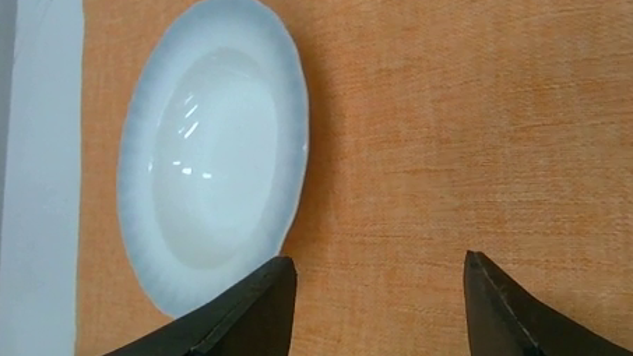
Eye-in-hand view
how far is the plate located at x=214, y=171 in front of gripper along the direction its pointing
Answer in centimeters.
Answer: Approximately 14.1 cm.
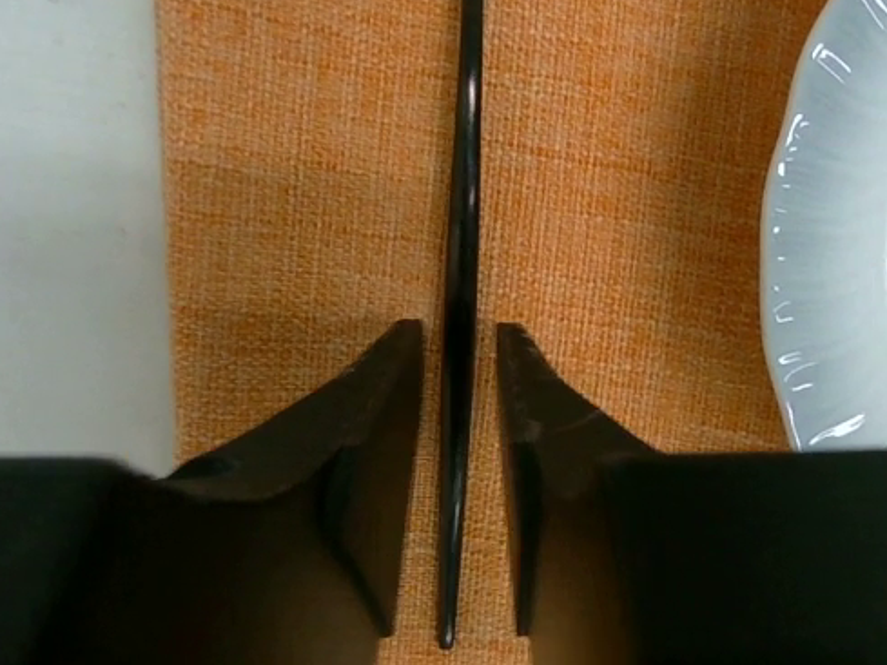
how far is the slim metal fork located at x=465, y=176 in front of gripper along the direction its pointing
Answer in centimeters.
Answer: Approximately 2.8 cm.
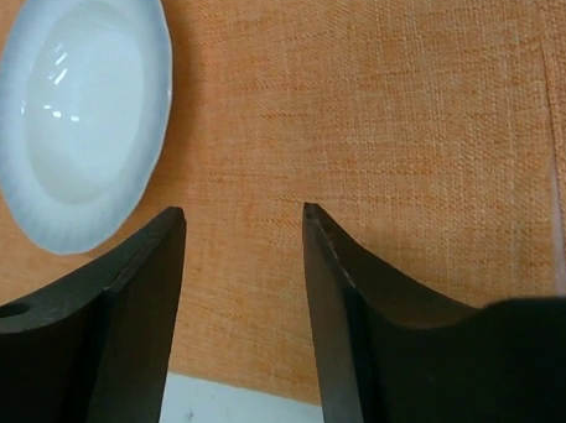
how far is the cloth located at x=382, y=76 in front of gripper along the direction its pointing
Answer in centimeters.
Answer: Approximately 7.1 cm.
